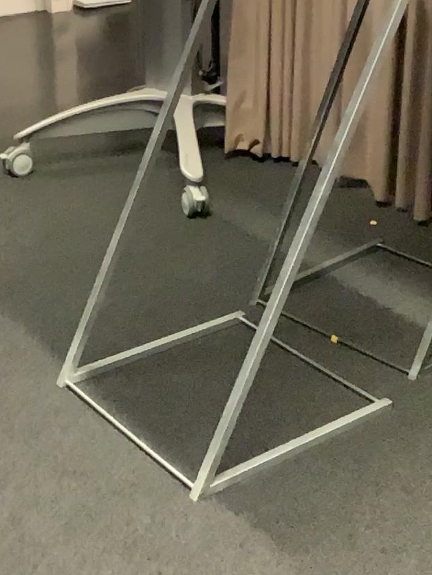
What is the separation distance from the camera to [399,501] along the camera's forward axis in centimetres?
236

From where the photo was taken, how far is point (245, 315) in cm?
287

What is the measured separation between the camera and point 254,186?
4.05m

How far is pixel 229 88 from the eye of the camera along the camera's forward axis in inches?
166

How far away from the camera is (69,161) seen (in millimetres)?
4216

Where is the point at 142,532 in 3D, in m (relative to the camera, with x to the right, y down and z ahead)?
(-0.15, 0.50, 2.28)

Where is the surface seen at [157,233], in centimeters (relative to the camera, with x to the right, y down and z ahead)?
(-19, -18, 360)

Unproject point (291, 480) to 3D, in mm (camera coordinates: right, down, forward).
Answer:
(166, 425, 2427)

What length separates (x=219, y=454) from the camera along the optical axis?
2.49m

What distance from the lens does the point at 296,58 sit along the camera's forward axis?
3.95 meters

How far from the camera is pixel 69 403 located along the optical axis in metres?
2.70

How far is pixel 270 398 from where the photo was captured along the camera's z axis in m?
2.71
